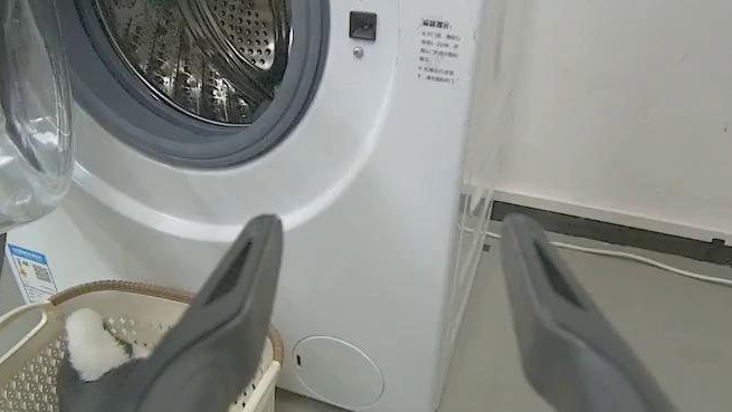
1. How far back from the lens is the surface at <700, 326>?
833 millimetres, roughly.
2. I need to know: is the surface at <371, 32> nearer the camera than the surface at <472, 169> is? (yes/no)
Yes.
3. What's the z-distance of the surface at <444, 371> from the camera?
That's 637 millimetres.
